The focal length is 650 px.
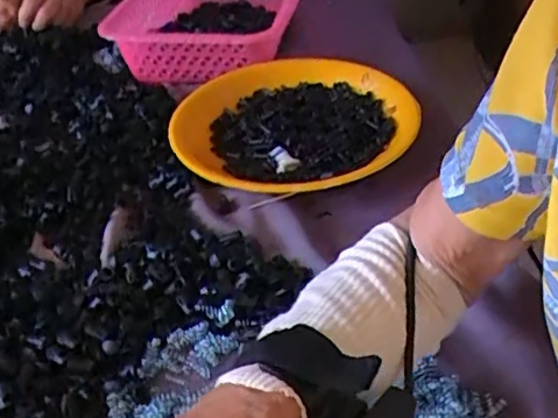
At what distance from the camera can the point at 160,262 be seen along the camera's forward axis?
520 millimetres

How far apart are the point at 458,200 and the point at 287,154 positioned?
0.323 metres

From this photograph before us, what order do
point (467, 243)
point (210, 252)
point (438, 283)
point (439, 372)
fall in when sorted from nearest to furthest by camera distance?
point (467, 243)
point (438, 283)
point (439, 372)
point (210, 252)

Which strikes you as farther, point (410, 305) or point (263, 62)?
point (263, 62)

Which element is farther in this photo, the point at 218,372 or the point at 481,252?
the point at 218,372

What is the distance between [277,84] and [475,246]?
0.433 m

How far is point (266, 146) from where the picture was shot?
650mm

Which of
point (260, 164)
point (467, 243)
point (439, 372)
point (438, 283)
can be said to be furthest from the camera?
point (260, 164)

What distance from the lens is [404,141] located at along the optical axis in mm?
616

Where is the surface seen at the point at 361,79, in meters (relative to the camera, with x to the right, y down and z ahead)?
(0.092, -0.144, 0.720)

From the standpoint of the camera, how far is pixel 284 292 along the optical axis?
50.0 cm

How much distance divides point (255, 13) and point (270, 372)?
0.756m

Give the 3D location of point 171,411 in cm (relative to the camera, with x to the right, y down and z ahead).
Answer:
(-7.2, 13.6, 43.5)

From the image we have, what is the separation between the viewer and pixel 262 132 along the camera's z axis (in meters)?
0.664

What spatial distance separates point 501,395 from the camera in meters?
0.424

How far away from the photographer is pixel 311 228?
0.578m

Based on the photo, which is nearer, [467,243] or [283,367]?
[283,367]

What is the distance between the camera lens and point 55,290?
0.525m

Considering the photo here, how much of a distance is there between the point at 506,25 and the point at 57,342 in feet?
4.585

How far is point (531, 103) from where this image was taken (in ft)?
0.936

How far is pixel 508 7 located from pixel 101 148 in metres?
1.196

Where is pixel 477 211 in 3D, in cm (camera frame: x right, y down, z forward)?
(10.0, 0.1, 32.4)

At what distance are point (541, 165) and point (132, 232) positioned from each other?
384mm
